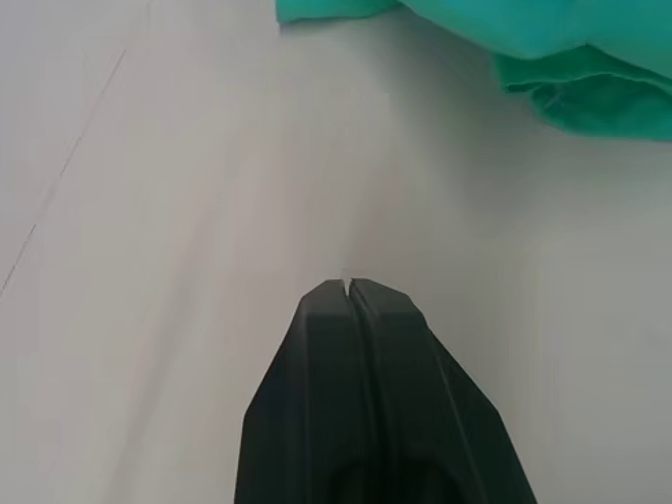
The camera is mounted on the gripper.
Prompt: camera to point x=383, y=380 distance pls
Response: 65 millimetres

Prompt: When you look at this picture and think about how far things are from the camera, which would you say is nearer, point x=370, y=411 or point x=652, y=91?
Response: Point x=370, y=411

Prompt: Between point x=338, y=152 and point x=370, y=411, how far is it?
Response: 112 millimetres

Prompt: Which one is closer to the lens, point x=338, y=152 or point x=522, y=300, in this image?
Response: Point x=522, y=300

Prompt: Work out how far point x=383, y=380 is from point x=178, y=371.
Response: 96 millimetres

Prompt: I want to know how far point x=463, y=214 is from point x=522, y=300.
Response: 27 millimetres

